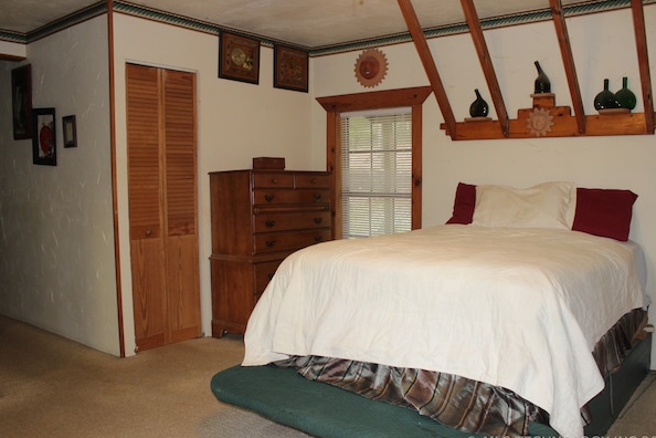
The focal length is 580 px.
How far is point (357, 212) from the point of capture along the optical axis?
498cm

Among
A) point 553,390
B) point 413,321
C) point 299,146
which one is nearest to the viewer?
point 553,390

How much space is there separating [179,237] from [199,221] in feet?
0.66

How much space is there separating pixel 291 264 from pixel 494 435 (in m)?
1.17

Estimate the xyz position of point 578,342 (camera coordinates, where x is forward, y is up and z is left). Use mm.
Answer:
(2017, -428, -870)

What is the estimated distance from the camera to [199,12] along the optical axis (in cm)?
395

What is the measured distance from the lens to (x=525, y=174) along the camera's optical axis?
3.99 metres

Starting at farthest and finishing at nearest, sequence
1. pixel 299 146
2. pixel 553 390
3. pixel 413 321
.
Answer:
pixel 299 146 > pixel 413 321 > pixel 553 390

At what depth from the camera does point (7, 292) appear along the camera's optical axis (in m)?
4.85

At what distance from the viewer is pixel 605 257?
2738 mm

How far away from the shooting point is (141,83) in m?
3.85

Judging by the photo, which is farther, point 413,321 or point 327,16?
point 327,16

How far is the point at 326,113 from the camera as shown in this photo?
16.5 ft

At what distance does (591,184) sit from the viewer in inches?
146

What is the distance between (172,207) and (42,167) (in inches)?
42.8

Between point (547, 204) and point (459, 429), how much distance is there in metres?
1.96

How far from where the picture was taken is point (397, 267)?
7.82 ft

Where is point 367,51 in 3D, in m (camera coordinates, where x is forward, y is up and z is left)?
(4.73, 1.37, -0.32)

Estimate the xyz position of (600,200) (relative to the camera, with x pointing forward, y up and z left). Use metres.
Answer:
(3.50, 0.11, -1.65)

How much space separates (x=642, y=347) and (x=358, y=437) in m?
1.94

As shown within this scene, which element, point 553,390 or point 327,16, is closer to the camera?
point 553,390

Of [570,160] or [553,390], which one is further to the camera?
[570,160]

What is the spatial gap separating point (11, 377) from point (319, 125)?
3.02 m
